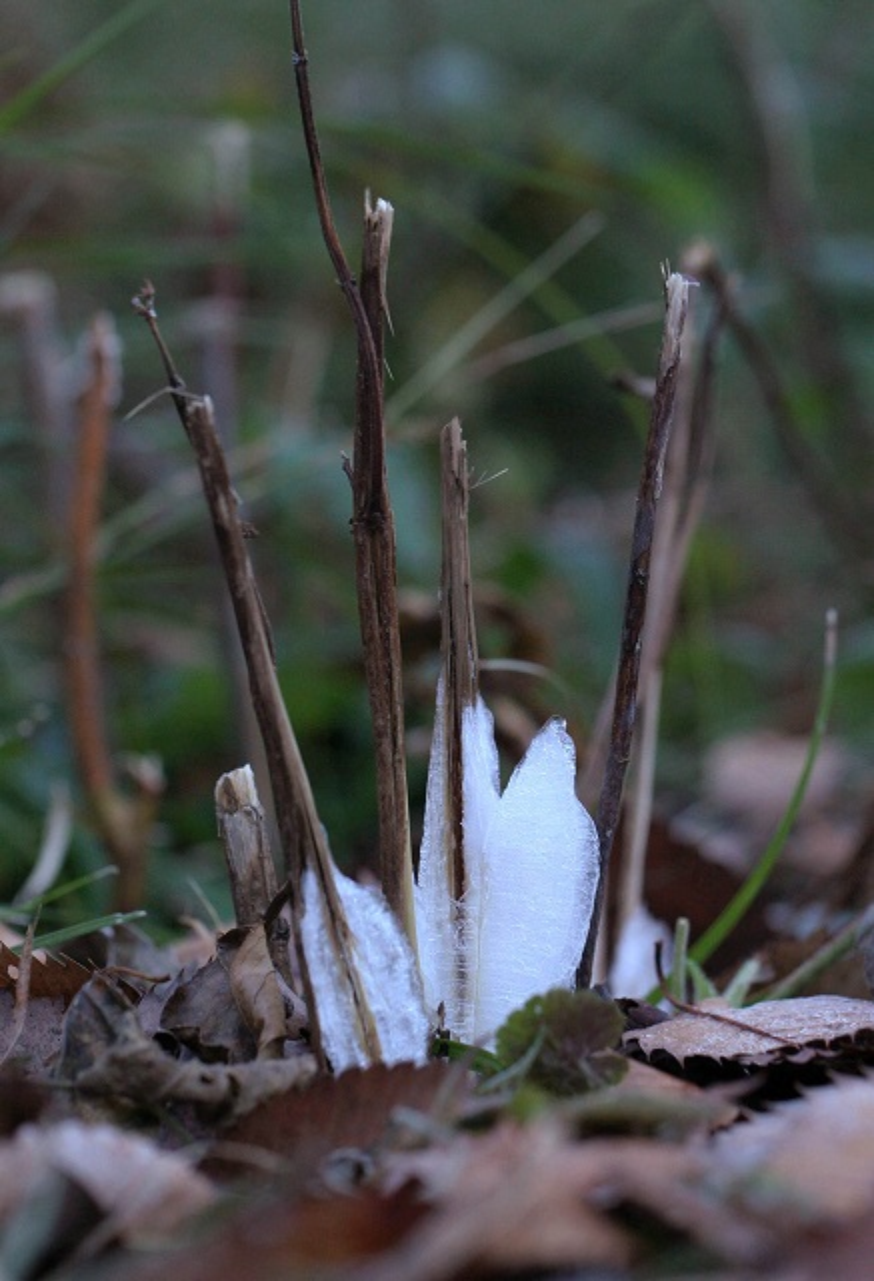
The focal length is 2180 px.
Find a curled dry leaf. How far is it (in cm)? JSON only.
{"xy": [157, 1073], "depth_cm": 33.9}
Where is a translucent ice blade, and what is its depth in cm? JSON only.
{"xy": [435, 877], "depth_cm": 38.0}
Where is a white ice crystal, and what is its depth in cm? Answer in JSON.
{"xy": [505, 879], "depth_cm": 37.5}
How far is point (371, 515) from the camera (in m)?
0.35
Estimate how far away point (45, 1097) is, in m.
0.34
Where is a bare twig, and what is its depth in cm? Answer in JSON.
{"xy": [267, 693], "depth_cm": 34.4}
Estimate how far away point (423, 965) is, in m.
0.38
